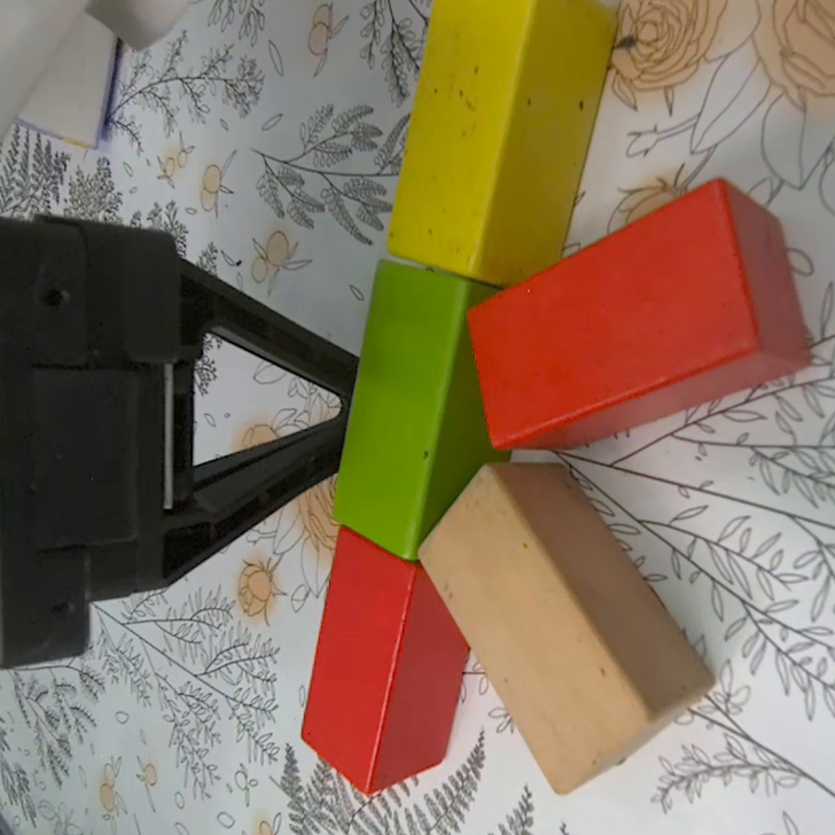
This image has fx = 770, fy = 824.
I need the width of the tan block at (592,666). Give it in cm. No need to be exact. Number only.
4
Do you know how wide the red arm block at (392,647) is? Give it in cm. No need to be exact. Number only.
4
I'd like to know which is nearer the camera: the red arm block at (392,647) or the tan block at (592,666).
tan block
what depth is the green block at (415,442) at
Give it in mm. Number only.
176
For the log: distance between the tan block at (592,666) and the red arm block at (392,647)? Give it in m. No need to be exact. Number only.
0.05
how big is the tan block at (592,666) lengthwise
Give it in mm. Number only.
60
